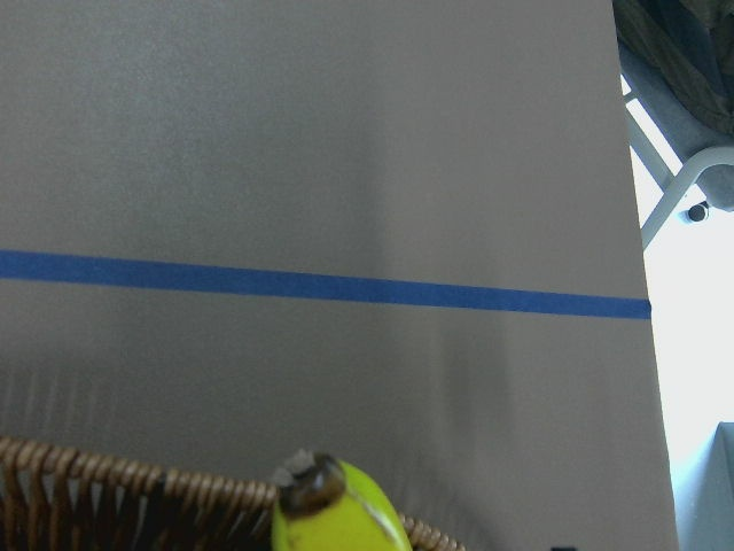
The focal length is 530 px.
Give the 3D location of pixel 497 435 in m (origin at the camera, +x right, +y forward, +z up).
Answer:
(0.057, 0.232, -0.071)

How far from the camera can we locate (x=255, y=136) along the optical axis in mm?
228

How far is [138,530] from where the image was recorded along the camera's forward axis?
6.36 inches

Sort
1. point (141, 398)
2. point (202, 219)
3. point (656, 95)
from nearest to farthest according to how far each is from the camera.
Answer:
1. point (141, 398)
2. point (202, 219)
3. point (656, 95)

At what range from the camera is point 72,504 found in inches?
6.17

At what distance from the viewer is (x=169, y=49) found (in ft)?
0.737

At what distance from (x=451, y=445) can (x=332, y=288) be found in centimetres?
8.3

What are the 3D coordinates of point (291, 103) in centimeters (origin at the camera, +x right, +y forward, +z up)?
(-3.4, 23.7, 7.6)

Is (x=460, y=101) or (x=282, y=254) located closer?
(x=282, y=254)

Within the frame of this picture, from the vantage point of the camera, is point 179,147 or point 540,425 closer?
point 179,147

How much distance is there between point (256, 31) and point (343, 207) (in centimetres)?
9.0

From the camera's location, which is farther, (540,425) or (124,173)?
(540,425)

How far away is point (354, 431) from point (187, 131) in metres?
0.141

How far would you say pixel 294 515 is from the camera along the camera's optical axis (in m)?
0.135

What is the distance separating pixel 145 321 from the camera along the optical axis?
0.198 metres

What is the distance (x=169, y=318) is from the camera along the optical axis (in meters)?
0.201

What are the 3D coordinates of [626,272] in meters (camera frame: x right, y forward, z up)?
(0.136, 0.276, 0.001)

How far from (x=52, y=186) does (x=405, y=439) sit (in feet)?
0.554

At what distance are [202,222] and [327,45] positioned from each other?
0.106 meters

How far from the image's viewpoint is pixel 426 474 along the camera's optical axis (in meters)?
0.218

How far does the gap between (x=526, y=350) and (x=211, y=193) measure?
15.7cm

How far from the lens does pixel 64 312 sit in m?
0.190

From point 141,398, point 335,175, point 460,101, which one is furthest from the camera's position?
point 460,101
